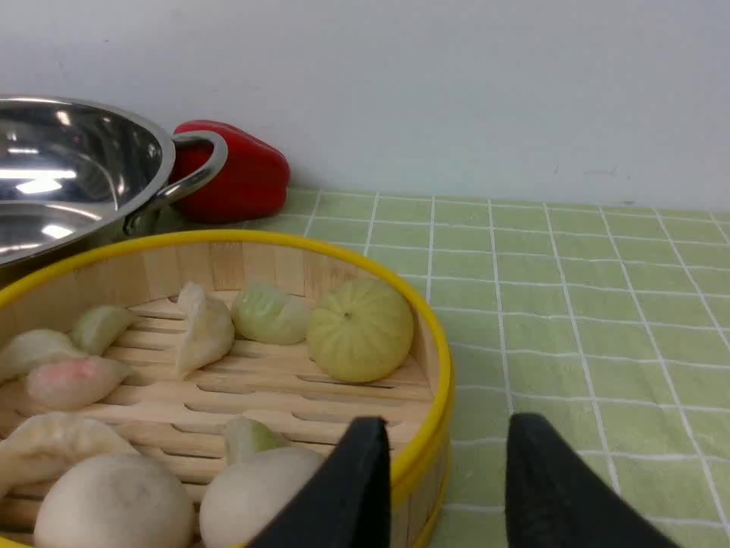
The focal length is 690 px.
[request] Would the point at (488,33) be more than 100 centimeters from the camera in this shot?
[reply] No.
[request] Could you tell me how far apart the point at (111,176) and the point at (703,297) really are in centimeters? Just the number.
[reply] 43.8
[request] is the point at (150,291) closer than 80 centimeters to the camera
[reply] Yes.
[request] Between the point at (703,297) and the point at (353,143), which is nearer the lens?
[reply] point at (703,297)
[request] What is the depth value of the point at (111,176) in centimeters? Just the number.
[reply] 53.7
